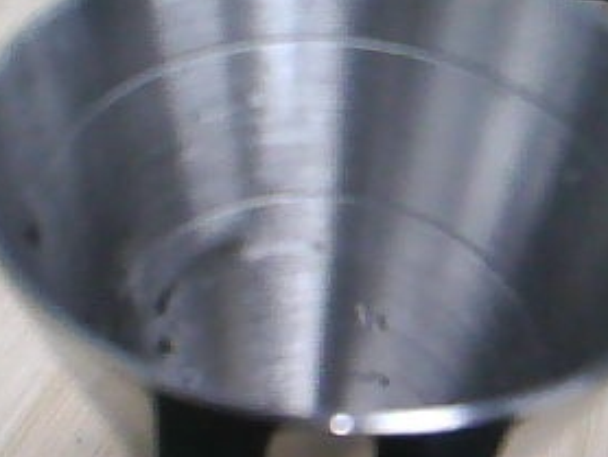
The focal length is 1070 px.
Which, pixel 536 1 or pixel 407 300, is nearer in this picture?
pixel 536 1

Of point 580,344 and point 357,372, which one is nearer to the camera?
point 580,344

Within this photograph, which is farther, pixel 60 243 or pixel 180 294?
pixel 180 294

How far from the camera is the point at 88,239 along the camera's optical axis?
0.101 meters

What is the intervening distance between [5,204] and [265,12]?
0.035 metres

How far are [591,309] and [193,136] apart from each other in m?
0.042

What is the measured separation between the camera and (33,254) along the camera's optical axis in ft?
0.291

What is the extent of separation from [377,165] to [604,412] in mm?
124

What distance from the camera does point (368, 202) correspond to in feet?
0.386

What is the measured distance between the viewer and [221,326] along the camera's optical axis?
4.93 inches

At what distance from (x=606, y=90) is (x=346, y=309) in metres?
0.043

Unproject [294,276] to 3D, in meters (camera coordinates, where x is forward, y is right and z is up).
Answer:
(0.124, -0.001, -0.006)

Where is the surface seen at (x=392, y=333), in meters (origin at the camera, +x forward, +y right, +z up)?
(0.126, 0.010, -0.012)

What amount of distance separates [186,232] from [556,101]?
0.133 feet

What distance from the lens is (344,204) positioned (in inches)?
4.66

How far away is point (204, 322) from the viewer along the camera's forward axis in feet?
0.403

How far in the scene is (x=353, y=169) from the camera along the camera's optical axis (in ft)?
0.380

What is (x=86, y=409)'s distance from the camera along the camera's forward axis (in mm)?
206

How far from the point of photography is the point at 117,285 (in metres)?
0.107

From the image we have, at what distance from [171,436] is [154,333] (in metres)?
0.048

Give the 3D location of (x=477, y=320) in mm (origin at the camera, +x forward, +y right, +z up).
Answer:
(118, 19, -10)
